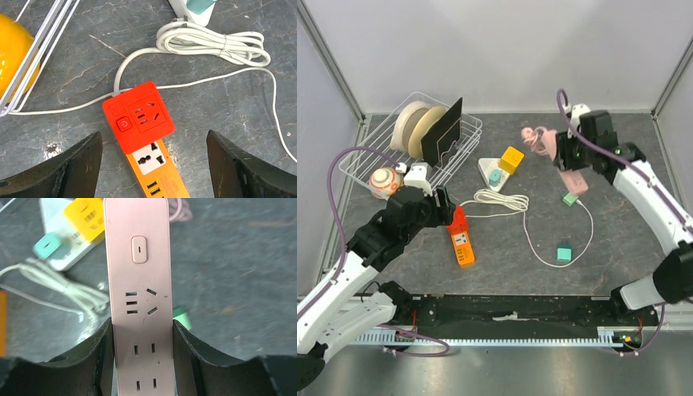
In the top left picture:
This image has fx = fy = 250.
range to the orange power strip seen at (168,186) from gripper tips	7.1 inches
